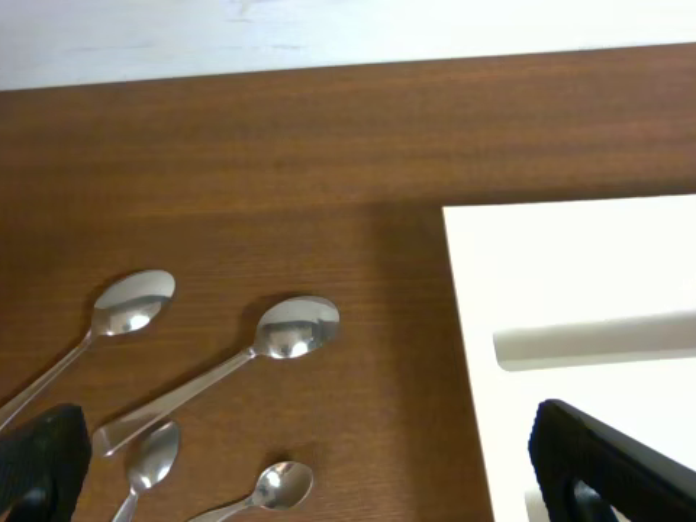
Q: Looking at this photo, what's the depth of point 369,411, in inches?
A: 12.6 inches
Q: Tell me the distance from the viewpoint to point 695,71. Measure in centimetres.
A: 46.4 centimetres
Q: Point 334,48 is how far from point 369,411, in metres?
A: 0.316 metres
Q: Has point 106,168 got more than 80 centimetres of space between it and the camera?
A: No
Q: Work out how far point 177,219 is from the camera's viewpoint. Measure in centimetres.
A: 37.0 centimetres
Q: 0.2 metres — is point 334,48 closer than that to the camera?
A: No
